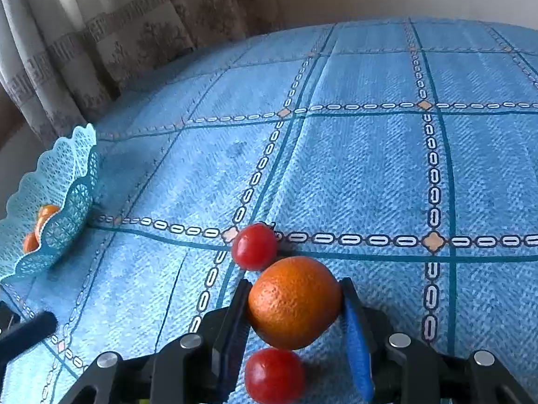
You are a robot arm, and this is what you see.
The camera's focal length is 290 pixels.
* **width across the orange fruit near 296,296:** 1.4 inches
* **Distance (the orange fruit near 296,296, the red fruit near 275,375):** 1.6 inches
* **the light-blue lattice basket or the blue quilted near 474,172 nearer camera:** the blue quilted
